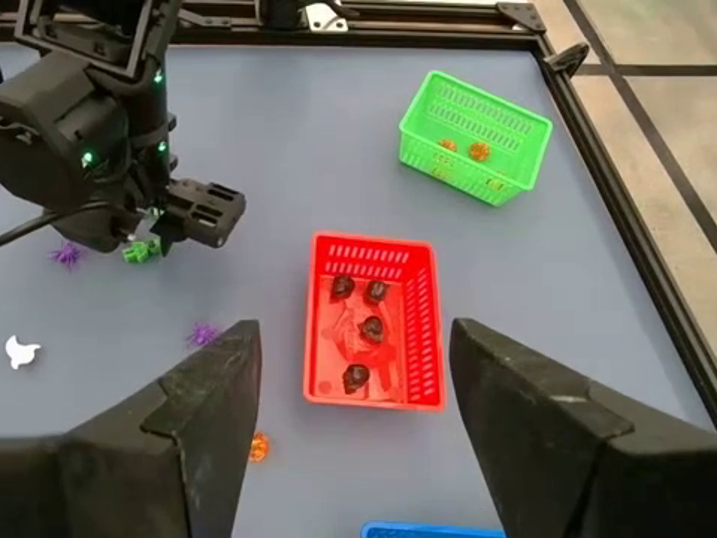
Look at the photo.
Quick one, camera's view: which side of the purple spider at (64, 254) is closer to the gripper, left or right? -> right
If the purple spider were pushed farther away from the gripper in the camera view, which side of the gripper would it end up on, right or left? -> left
